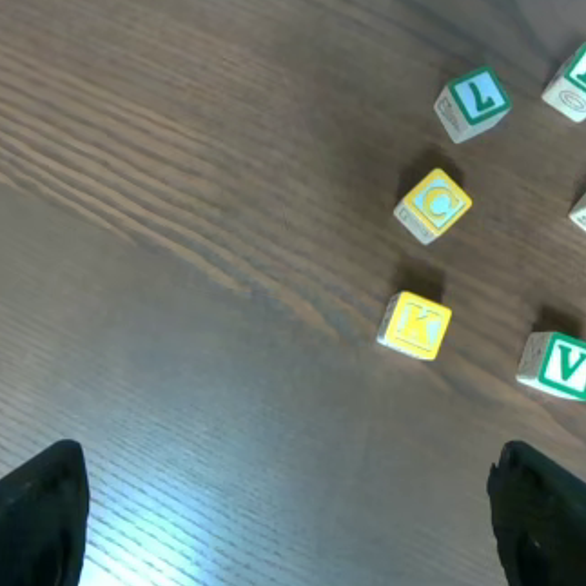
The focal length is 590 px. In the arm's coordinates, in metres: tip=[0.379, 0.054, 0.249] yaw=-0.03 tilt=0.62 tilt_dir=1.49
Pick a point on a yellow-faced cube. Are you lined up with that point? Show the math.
Yellow-faced cube: at (429, 211)
Going straight down, the gripper lands at: (266, 397)
Gap right in the picture ≈ 0.090 m
Gap up in the picture ≈ 0.107 m
Picture right, in the arm's axes = (cos(yaw), sin(yaw)) = (cos(-0.03), sin(-0.03)) = (1.000, -0.030)
Picture up, in the arm's axes = (-sin(yaw), cos(yaw)) = (0.030, 1.000)
Move = gap right × picture right + gap up × picture up = 0.090 × (1.000, -0.030) + 0.107 × (0.030, 1.000) = (0.093, 0.104) m
New position = tip + move = (0.379, 0.054) + (0.093, 0.104) = (0.472, 0.158) m
Distance to move = √(0.093² + 0.104²) = 0.140 m
Lined up (within 0.02 m)? 0.140 ≥ 0.02, so no
